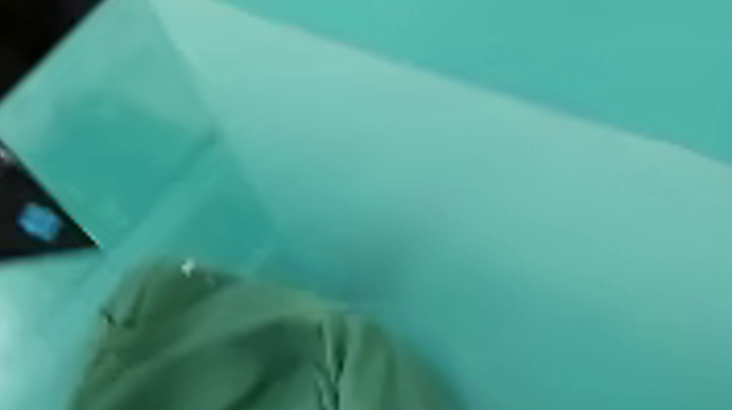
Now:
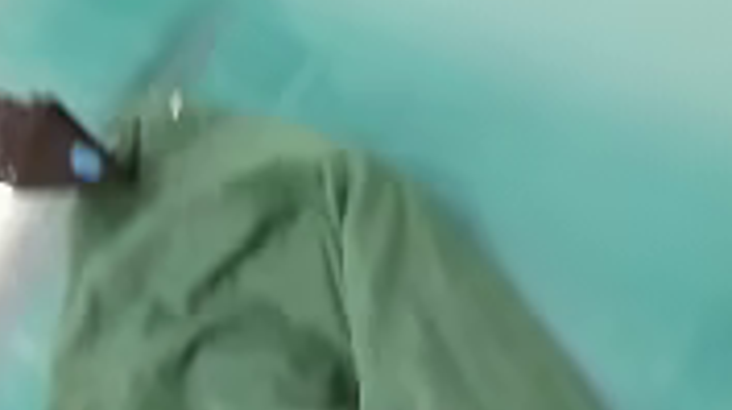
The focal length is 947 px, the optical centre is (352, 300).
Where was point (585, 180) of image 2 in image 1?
[563, 350]
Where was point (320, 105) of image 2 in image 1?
[327, 274]
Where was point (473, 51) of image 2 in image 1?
[464, 235]
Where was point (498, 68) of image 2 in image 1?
[486, 250]
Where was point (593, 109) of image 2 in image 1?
[569, 290]
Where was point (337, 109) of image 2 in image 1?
[342, 278]
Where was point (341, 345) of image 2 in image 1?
out of view
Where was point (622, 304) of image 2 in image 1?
out of view
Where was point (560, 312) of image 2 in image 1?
out of view
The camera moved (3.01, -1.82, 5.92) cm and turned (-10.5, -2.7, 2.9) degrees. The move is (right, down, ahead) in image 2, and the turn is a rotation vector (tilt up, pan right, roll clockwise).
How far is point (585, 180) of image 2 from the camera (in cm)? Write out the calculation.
Match in image 1: (563, 350)
Lens distortion: small
Corrected for the turn = (563, 350) rotated by (10.5, 2.7, -2.9) degrees = (610, 163)
Parallax in x = 610 - 585 = 25 px
Pixels from centre = 610 - 352 = 258 px
Depth = (focal length * move right - pixels from centre * move ahead) / parallax = (947 * 3.01 - 258 * 5.92) / 25 = (2850.47 - 1527.36) / 25 = 1323.11 / 25 = 52.9 cm
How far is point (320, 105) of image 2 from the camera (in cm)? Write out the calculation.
Match in image 1: (327, 274)
Lens distortion: small
Corrected for the turn = (327, 274) rotated by (10.5, 2.7, -2.9) degrees = (366, 98)
Parallax in x = 366 - 320 = 46 px
Pixels from centre = 366 - 352 = 14 px
Depth = (focal length * move right - pixels from centre * move ahead) / parallax = (947 * 3.01 - 14 * 5.92) / 46 = (2850.47 - 82.88) / 46 = 2767.59 / 46 = 60.2 cm
